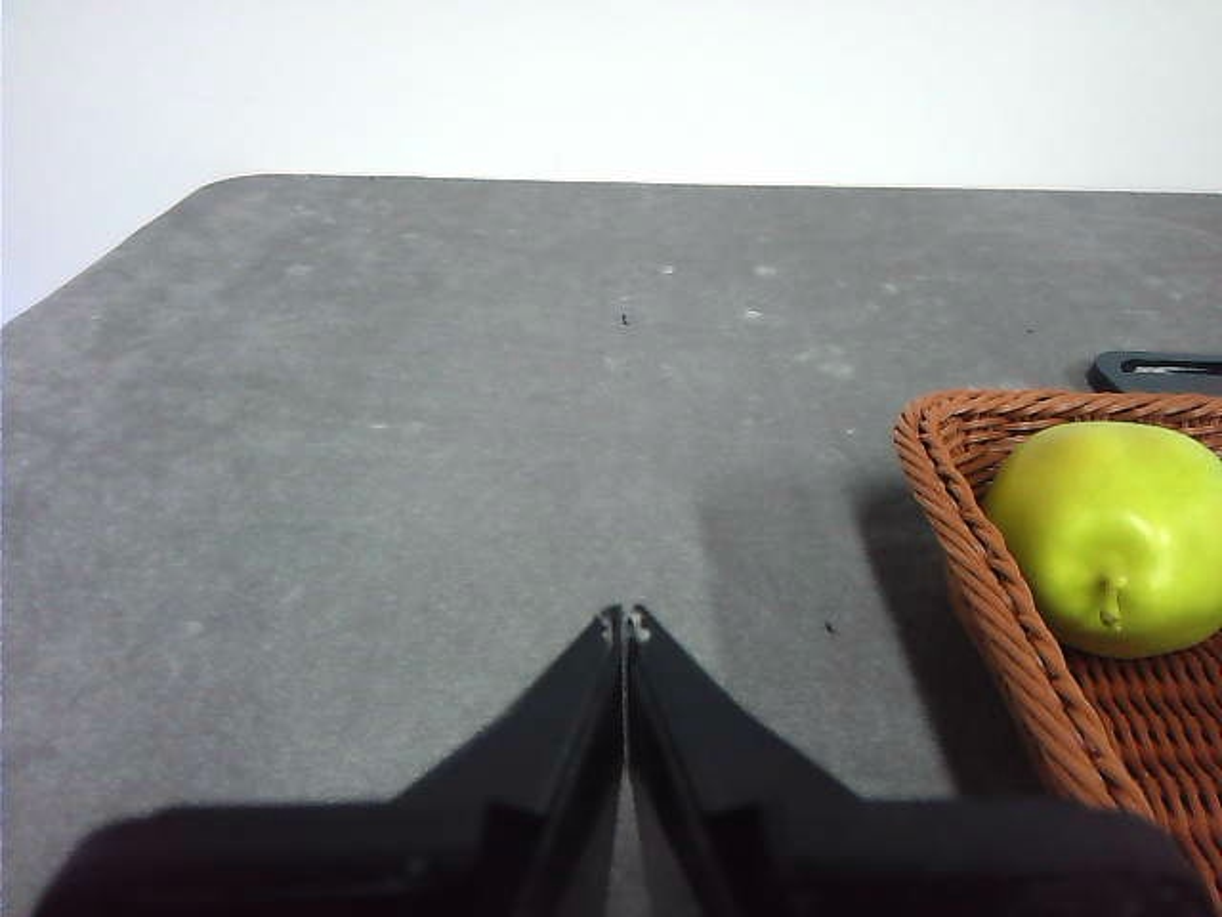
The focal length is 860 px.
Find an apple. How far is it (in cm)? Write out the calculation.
Position in the image: (1104, 507)
Opposite edges: (1102, 423), (1102, 654)
Span in the image = 654 - 423 = 231 px
Physical span ≈ 6.7 cm
Distance = focal length * physical span / span in the image = 860 * 6.7 / 231 = 24.9 cm
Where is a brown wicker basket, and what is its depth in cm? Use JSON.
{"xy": [1159, 753], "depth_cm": 24.2}
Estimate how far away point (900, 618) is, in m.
0.30
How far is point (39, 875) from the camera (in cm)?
21.8
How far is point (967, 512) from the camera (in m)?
0.25
